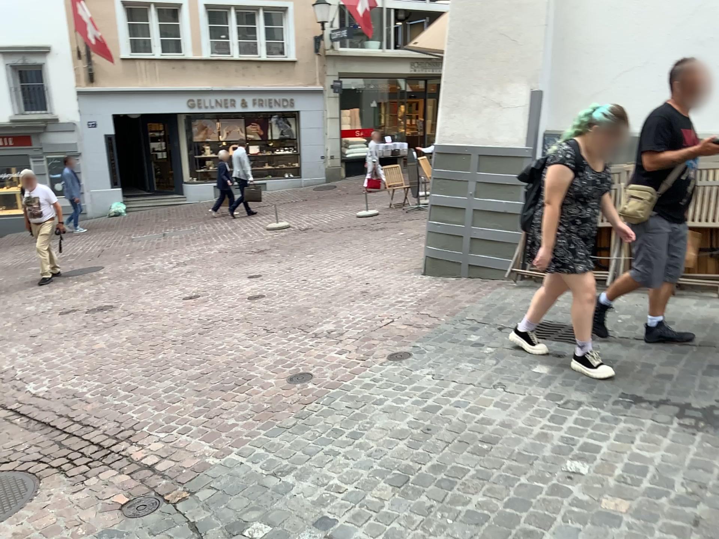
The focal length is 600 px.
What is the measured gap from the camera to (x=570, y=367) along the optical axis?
372 cm

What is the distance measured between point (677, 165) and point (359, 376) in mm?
2283

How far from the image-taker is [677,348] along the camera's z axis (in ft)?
12.8

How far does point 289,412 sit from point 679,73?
2997 mm

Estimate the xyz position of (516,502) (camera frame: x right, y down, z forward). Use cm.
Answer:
(66, 94, 240)

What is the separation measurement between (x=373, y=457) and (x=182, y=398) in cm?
161

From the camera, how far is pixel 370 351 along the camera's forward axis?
4410 mm

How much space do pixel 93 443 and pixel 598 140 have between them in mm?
3279

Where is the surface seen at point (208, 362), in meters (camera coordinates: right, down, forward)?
(-1.11, 0.71, 4.58)

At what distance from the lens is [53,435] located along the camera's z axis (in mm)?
3617

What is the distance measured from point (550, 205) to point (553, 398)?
1.07m

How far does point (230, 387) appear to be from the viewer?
4.03 meters

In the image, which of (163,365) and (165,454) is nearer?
(165,454)

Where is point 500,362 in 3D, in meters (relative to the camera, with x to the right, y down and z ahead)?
(0.96, 0.61, 3.92)

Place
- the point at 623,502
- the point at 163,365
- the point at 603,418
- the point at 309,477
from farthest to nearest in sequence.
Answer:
the point at 163,365
the point at 603,418
the point at 309,477
the point at 623,502

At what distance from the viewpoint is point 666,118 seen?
3334 millimetres

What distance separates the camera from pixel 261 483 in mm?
2795

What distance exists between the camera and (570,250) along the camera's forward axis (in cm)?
332

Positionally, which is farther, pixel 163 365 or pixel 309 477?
pixel 163 365

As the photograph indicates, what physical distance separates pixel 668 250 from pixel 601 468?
158 cm

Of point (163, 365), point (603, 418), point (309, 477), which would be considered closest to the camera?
point (309, 477)

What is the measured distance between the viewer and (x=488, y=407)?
328 centimetres
